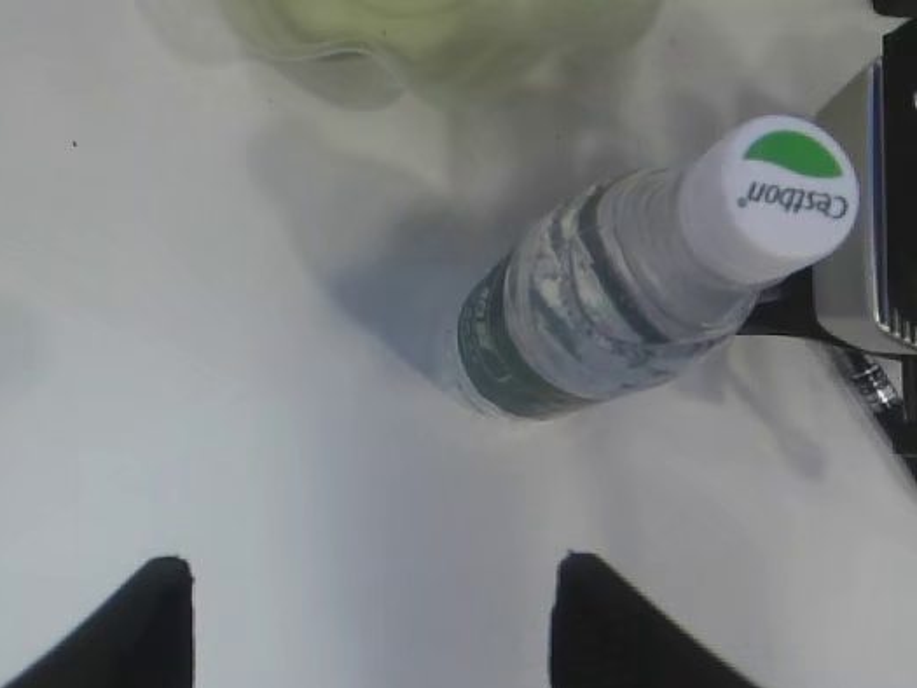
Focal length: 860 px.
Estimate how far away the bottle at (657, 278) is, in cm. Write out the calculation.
Actual span ≈ 5.1 cm
Opposite edges: (592, 187), (708, 349)
Span in pixels = √((708 - 592)² + (349 - 187)²) = 199 px
Distance = focal length × actual span / span in pixels = 860 × 5.1 / 199 = 22.0 cm
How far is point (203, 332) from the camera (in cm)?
33.1
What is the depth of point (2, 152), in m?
0.329
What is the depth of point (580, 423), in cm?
34.8
